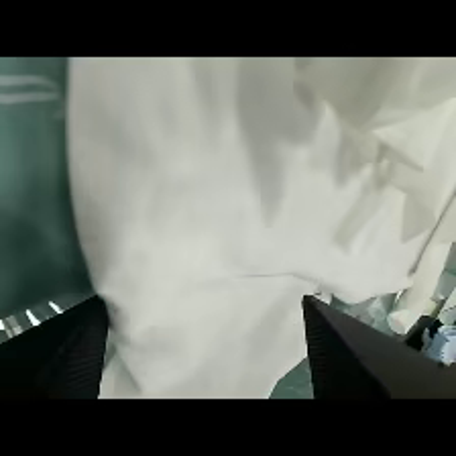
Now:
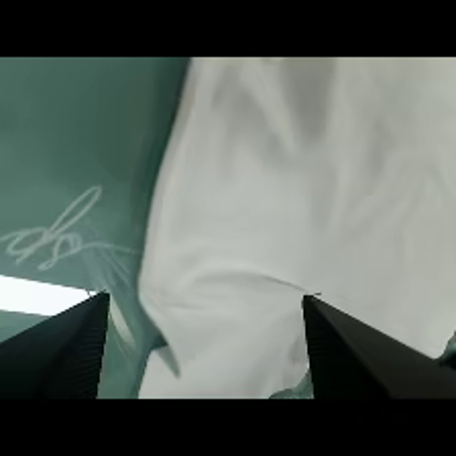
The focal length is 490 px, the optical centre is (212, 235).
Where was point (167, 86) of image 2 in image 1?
out of view
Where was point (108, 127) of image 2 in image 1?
out of view
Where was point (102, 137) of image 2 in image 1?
out of view
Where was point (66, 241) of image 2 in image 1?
out of view
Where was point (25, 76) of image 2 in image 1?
out of view
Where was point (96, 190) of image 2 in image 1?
out of view
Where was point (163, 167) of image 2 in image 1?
out of view
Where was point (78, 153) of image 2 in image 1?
out of view
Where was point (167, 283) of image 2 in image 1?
out of view
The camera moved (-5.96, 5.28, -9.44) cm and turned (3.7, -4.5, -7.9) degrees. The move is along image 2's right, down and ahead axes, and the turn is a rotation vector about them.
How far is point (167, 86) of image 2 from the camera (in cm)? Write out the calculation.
In image 1: out of view, so can't triangulate
Estimated depth ≈ 20.6 cm
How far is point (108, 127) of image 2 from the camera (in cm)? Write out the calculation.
In image 1: out of view, so can't triangulate
Estimated depth ≈ 19.9 cm
